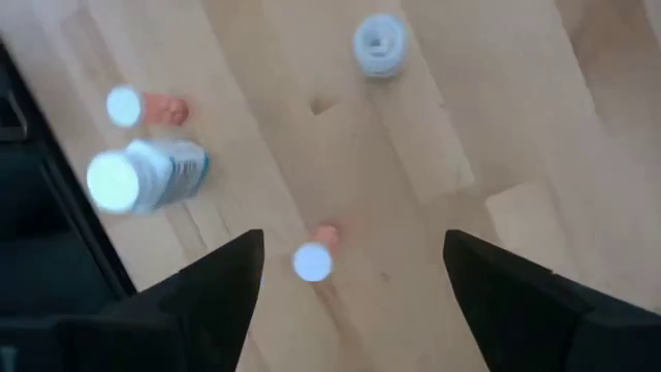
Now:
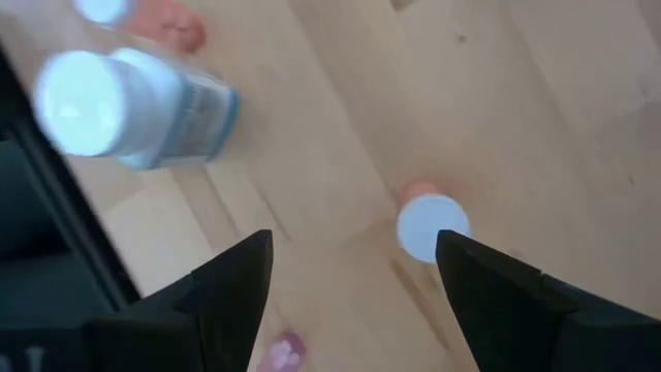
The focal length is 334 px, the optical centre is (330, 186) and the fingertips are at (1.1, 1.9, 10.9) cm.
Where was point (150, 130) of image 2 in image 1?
[153, 194]
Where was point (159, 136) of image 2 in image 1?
[158, 196]
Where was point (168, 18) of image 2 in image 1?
[163, 105]
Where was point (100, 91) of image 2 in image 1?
[124, 177]
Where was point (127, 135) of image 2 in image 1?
[139, 198]
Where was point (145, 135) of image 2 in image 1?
[150, 197]
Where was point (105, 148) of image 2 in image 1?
[126, 208]
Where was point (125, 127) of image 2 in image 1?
[138, 195]
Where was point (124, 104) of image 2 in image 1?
[138, 183]
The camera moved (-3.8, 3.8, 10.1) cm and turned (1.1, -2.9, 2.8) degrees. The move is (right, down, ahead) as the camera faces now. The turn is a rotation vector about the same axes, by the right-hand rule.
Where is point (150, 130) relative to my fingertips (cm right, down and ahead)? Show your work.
Same point in image 1: (153, 194)
Lens distortion: small
Without the rotation = (153, 194) rotated by (-1.1, 2.9, -2.8) degrees = (175, 208)
Disparity in y = 208 − 130 = 78 px
Pixels from centre = 208 − 186 = 22 px
Depth = (focal length × move down − pixels from centre × move ahead) / disparity = (334 × 3.8 − 22 × 10.1) / 78 = (1269.2 − 222.2) / 78 = 1047 / 78 = 13.4 cm
Right of the camera = (x − centre x) × depth / focal length = (150 − 330) × 13.4 / 334 = -7.2 cm
Down from the camera = (y − centre y) × depth / focal length = (130 − 186) × 13.4 / 334 = -2.2 cm
From the fingertips = (right, down, depth) − fingertips = (-7.2, -2.2, 13.4) − (1.1, 1.9, 10.9) = (-8.3, -4.1, 2.5) cm
Between the fingers? no
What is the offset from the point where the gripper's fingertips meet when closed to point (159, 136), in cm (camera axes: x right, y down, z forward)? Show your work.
Same point in image 1: (158, 196)
Lens distortion: small
Without the rotation = (158, 196) rotated by (-1.1, 2.9, -2.8) degrees = (180, 210)
Disparity in y = 210 − 136 = 74 px
Pixels from centre = 210 − 186 = 24 px
Depth = (focal length × move down − pixels from centre × move ahead) / disparity = (334 × 3.8 − 24 × 10.1) / 74 = (1269.2 − 242.4) / 74 = 1026.8 / 74 = 13.9 cm
Right of the camera = (x − centre x) × depth / focal length = (159 − 330) × 13.9 / 334 = -7.1 cm
Down from the camera = (y − centre y) × depth / focal length = (136 − 186) × 13.9 / 334 = -2.1 cm
From the fingertips = (right, down, depth) − fingertips = (-7.1, -2.1, 13.9) − (1.1, 1.9, 10.9) = (-8.2, -4.0, 3.0) cm
Between the fingers? no
